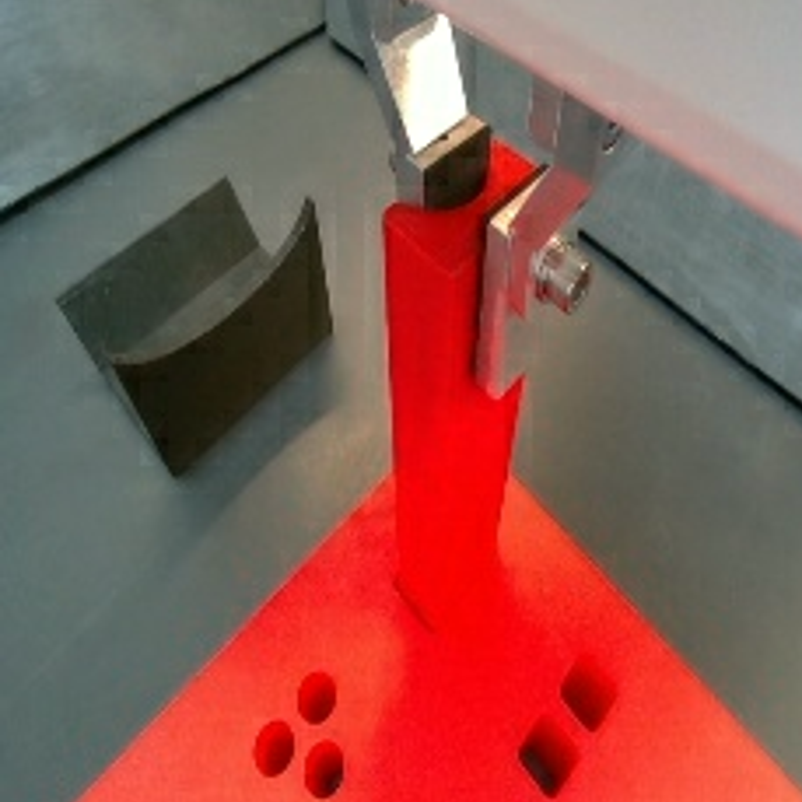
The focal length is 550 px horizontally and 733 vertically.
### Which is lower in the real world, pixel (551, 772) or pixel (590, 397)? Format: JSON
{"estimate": "pixel (590, 397)"}

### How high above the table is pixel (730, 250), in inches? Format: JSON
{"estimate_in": 1.3}

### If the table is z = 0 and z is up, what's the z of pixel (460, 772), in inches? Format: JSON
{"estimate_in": 2.0}

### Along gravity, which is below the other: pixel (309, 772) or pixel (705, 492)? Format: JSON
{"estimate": "pixel (705, 492)"}

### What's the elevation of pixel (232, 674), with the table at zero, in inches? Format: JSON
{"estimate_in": 2.0}

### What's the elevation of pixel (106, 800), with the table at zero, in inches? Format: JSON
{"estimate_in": 2.0}

